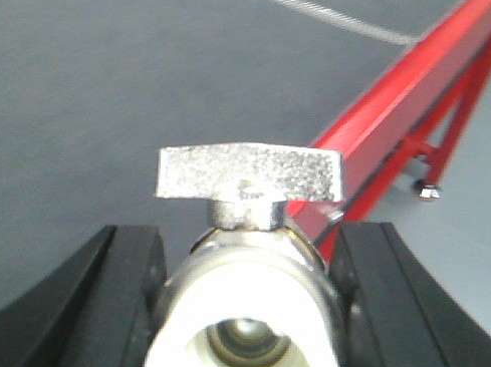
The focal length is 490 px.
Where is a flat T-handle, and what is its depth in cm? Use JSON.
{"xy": [249, 173], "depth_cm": 11.5}
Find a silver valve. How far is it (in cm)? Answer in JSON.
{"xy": [249, 298], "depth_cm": 9.2}
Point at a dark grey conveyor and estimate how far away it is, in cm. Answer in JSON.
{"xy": [81, 46], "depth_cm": 60.5}
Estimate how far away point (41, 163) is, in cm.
44.6
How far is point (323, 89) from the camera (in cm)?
53.7
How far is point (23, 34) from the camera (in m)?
0.624
